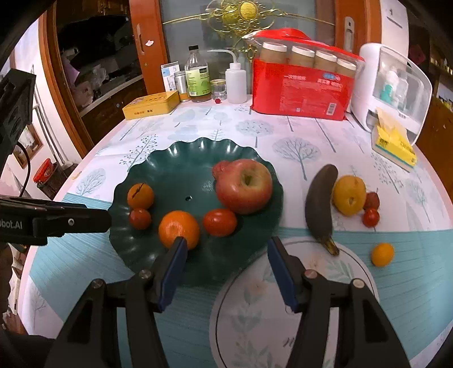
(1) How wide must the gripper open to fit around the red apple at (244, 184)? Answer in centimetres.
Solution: 6.1 centimetres
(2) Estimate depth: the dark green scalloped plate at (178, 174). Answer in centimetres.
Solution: 27.1 centimetres
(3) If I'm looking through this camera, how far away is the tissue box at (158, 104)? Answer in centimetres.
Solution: 44.3 centimetres
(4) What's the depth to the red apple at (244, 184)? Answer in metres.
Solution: 0.181 metres
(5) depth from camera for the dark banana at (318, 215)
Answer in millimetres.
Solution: 184 millimetres
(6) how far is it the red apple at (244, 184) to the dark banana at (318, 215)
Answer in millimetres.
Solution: 96 millimetres
